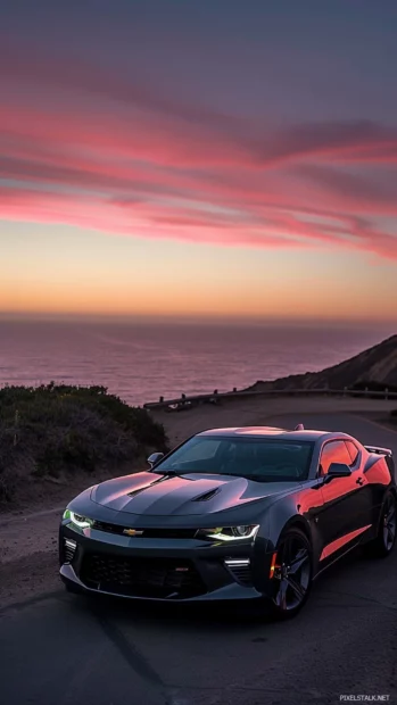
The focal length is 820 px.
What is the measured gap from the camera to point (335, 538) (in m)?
7.42

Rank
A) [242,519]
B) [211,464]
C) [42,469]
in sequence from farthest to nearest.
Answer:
[42,469] > [211,464] > [242,519]

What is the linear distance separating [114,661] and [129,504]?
1370 mm

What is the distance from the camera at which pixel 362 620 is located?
6461mm

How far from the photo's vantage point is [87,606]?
6.68 m

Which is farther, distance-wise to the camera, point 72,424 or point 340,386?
point 340,386

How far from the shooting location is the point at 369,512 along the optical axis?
838cm

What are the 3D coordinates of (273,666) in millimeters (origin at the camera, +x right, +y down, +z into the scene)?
(493, 2065, 5371)

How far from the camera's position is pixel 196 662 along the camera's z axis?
5.46 metres

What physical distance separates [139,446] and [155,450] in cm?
96

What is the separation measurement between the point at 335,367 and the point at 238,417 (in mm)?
48328

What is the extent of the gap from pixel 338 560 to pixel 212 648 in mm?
2145

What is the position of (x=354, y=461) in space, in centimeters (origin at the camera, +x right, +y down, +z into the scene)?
(162, 113, 852)

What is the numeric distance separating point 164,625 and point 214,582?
1.80ft

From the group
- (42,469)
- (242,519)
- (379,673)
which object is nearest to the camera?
(379,673)

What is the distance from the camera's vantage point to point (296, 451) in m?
7.73

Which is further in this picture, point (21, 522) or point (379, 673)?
point (21, 522)

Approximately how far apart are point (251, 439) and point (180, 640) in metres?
2.51

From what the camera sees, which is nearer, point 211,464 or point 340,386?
point 211,464

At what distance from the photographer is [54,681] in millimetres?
5098

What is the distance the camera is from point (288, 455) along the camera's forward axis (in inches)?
303

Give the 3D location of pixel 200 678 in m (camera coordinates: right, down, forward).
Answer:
(0.01, 2.07, 5.18)

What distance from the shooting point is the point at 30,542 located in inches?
365
